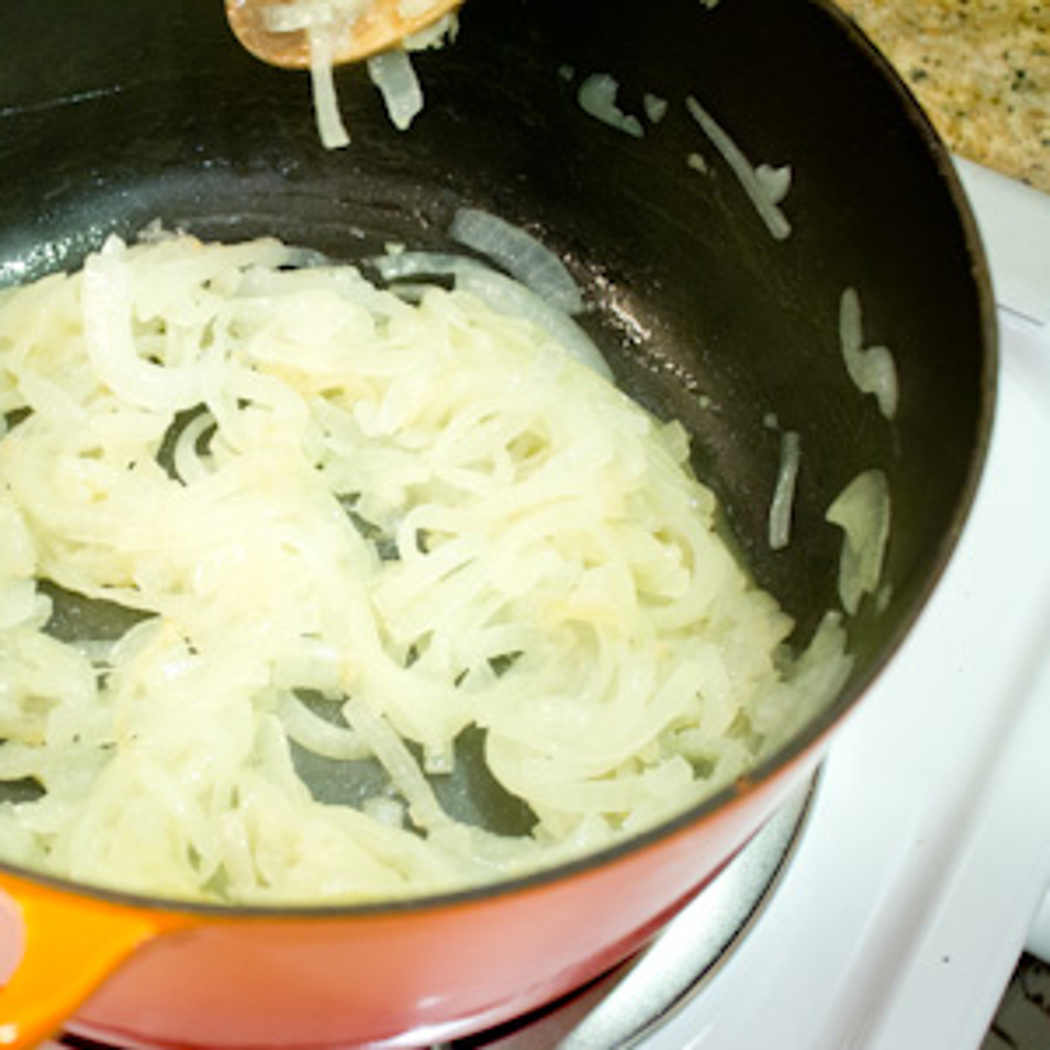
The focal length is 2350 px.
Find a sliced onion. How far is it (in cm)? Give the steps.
Pixel: (750, 176)
Endpoints: (691, 99), (789, 236)
Span in pixels = √((789 - 691)² + (236 - 99)²) = 168 px
Real span ≈ 3.1 cm
Distance = focal length · real span / span in pixels = 2350 · 3.1 / 168 = 43.4 cm
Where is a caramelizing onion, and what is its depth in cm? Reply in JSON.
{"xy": [285, 586], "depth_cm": 41.8}
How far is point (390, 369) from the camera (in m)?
0.448
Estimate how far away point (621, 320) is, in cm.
47.1
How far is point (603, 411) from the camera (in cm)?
44.0
